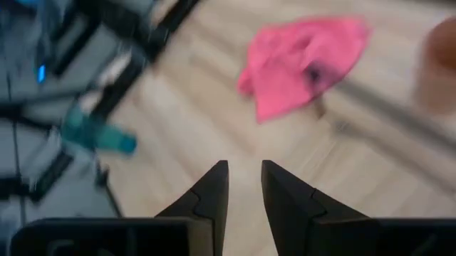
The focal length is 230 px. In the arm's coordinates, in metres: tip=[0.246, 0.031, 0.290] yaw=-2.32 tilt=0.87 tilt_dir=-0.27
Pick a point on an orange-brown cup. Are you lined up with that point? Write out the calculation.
Orange-brown cup: at (436, 88)
Spot straight below the gripper: (328, 207)
Gap right in the image ≈ 0.180 m
Gap up in the image ≈ 0.168 m
Image right, in the arm's axes = (cos(yaw), sin(yaw)) = (cos(-2.32), sin(-2.32)) = (-0.681, -0.732)
Image up, in the arm's axes = (-sin(yaw), cos(yaw)) = (0.732, -0.681)
Move = gap right × image right + gap up × image up = 0.180 × (-0.681, -0.732) + 0.168 × (0.732, -0.681) = (0.000, -0.246) m
Target = tip + move = (0.246, 0.031) + (0.000, -0.246) = (0.246, -0.215) m
Length of the move = √(0.000² + (-0.246)²) = 0.246 m
Lined up (within 0.02 m)? 0.246 ≥ 0.02, so no
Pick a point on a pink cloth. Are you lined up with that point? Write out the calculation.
Pink cloth: at (323, 42)
Spot straight below the gripper: (328, 207)
Gap right in the image ≈ 0.041 m (as if seen from straight overhead; perspective puts the point's pixel left of the landing spot)
Gap up in the image ≈ 0.288 m
Image right, in the arm's axes = (cos(yaw), sin(yaw)) = (cos(-2.32), sin(-2.32)) = (-0.681, -0.732)
Image up, in the arm's axes = (-sin(yaw), cos(yaw)) = (0.732, -0.681)
Move = gap right × image right + gap up × image up = 0.041 × (-0.681, -0.732) + 0.288 × (0.732, -0.681) = (0.183, -0.226) m
Target = tip + move = (0.246, 0.031) + (0.183, -0.226) = (0.429, -0.195) m
Length of the move = √(0.183² + (-0.226)²) = 0.291 m
Lined up (within 0.02 m)? 0.291 ≥ 0.02, so no
